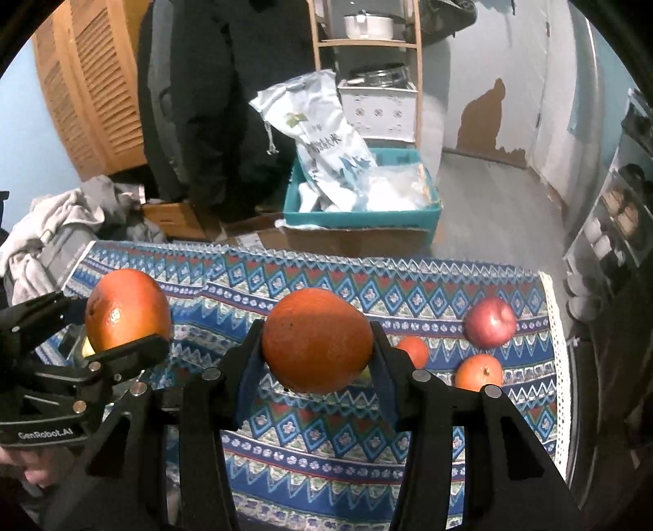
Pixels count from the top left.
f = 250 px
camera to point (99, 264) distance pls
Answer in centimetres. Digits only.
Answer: 48.9
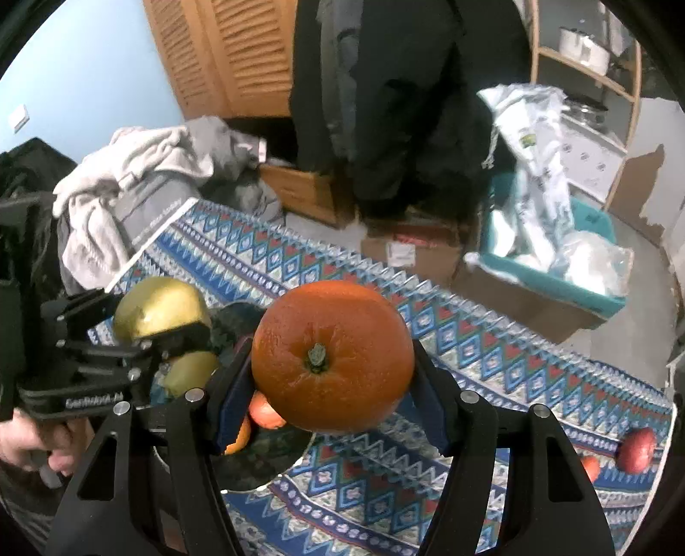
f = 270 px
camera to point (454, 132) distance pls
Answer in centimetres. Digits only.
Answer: 44.9
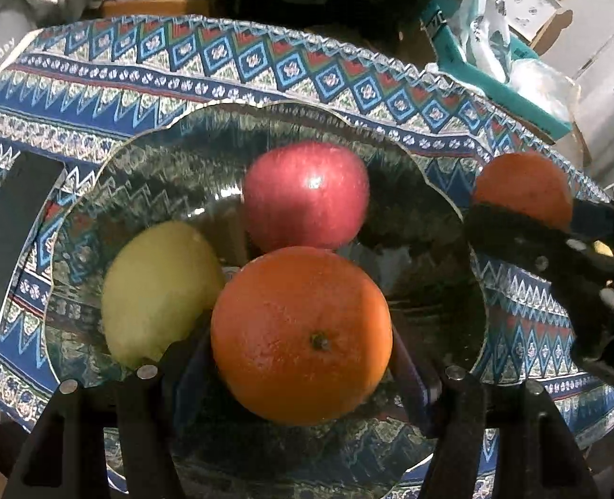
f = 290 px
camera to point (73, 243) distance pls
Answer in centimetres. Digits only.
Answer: 13.3
